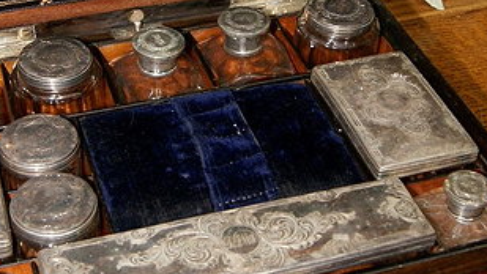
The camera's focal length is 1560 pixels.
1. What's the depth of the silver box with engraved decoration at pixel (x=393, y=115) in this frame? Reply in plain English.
From the lens, the silver box with engraved decoration at pixel (x=393, y=115) is about 29.0 inches away.
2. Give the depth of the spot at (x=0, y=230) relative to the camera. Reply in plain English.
The distance between the lens and the spot at (x=0, y=230) is 26.6 inches.
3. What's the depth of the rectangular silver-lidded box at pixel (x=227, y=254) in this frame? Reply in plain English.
The camera is separated from the rectangular silver-lidded box at pixel (x=227, y=254) by 26.0 inches.
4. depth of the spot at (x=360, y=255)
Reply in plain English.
In camera coordinates, the spot at (x=360, y=255) has a depth of 26.2 inches.
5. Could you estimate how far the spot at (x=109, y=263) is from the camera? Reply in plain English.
The spot at (x=109, y=263) sits 25.9 inches from the camera.
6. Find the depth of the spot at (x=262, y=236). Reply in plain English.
Relative to the camera, the spot at (x=262, y=236) sits at a depth of 26.4 inches.
